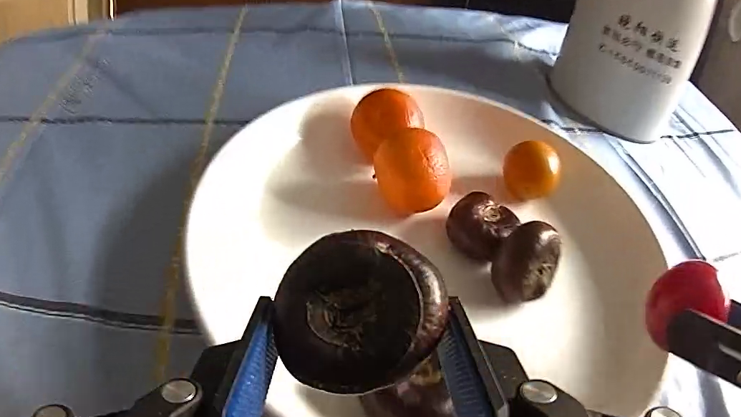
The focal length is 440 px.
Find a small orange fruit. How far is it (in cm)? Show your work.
Location: (413, 173)
Endpoints: (401, 129), (422, 211)
Size in the image = sqrt((422 - 401)^2 + (211 - 129)^2) = 85 px
Physical size: about 4.6 cm
Depth = focal length * physical size / size in the image = 440 * 4.6 / 85 = 23.8 cm
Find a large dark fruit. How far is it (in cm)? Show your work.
Location: (361, 305)
Endpoints: (274, 312), (447, 312)
Size in the image = 447 - 274 = 173 px
Physical size: about 4.4 cm
Depth = focal length * physical size / size in the image = 440 * 4.4 / 173 = 11.2 cm
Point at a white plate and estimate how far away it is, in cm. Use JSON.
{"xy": [290, 179], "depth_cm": 25.6}
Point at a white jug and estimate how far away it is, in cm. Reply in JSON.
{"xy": [643, 8], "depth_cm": 29.7}
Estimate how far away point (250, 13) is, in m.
0.46
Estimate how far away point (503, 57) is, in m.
0.45
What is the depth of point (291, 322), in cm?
10.7
